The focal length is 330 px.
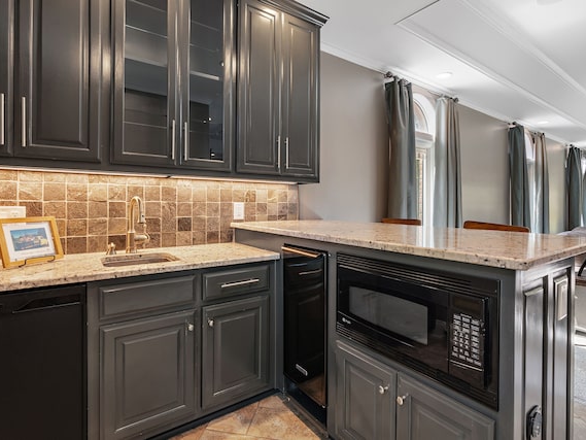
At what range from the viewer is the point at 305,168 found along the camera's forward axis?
249 cm

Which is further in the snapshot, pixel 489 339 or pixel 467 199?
pixel 467 199

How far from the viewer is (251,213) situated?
2.63 m

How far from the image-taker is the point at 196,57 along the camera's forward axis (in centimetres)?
200

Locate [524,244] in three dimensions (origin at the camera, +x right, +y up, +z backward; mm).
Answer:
(879, -94, -1244)

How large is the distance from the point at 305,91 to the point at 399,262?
1.68 m

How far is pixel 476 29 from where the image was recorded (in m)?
2.75

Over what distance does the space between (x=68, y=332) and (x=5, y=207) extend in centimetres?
85

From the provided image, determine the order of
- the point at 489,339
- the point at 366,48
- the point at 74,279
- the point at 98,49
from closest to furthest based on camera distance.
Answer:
the point at 489,339, the point at 74,279, the point at 98,49, the point at 366,48

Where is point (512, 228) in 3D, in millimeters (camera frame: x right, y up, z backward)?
(1315, -50, -1967)

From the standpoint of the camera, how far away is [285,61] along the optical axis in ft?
7.73

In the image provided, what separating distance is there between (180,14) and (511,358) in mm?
2285

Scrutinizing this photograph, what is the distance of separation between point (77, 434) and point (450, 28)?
3.63 m

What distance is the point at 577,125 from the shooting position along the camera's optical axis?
578 centimetres

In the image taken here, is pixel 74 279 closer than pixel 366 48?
Yes

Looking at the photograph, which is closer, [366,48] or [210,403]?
[210,403]

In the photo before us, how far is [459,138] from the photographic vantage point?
4.38m

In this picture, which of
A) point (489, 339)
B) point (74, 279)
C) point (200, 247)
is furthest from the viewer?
point (200, 247)

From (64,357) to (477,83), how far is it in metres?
4.58

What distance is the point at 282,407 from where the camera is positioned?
6.52 ft

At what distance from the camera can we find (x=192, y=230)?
234 cm

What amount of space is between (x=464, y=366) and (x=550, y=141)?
786 cm

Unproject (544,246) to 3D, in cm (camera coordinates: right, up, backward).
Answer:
(91, -10, -118)
